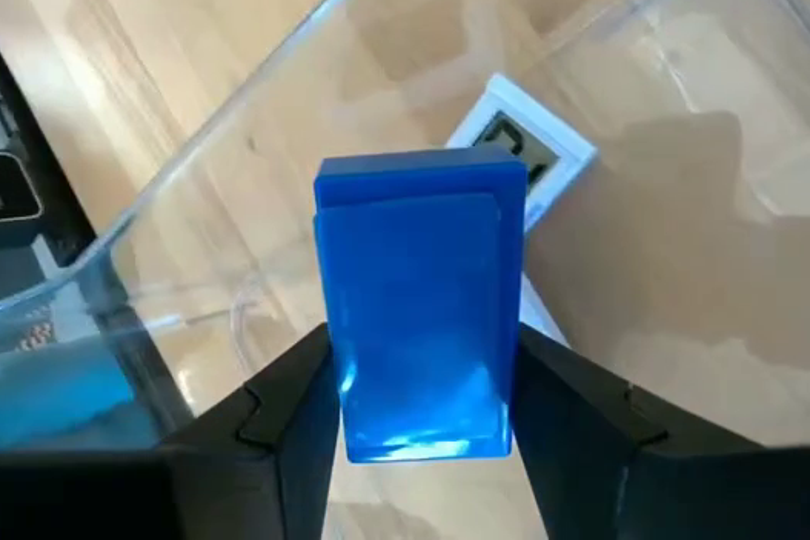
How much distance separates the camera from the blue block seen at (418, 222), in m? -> 0.082m.
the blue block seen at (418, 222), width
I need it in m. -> 0.033m.
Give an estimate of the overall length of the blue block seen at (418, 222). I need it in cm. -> 5.6cm.
